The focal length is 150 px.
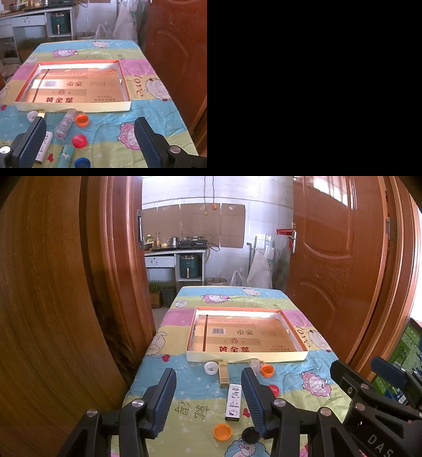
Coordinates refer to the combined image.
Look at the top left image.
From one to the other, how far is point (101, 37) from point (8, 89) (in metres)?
1.21

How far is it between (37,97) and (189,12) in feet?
2.46

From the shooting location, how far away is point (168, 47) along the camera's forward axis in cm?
87.6

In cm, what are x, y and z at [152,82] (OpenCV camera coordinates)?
(16.1, -0.6, 48.6)

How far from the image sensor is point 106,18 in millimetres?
2121

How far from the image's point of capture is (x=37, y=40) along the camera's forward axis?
2.01 metres

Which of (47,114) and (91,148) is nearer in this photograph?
(91,148)

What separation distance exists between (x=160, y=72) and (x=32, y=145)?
105.5 cm

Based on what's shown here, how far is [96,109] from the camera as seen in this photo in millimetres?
363

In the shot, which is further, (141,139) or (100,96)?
(100,96)

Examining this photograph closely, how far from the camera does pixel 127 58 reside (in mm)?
627

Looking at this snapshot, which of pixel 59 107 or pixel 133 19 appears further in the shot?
pixel 133 19

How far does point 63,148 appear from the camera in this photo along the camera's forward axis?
27.2 centimetres

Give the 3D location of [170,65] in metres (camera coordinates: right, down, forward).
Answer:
(0.418, -0.111, 0.883)

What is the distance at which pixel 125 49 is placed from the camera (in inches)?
28.15

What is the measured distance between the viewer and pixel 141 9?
1.63 m

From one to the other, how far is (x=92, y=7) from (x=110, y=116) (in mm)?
2060
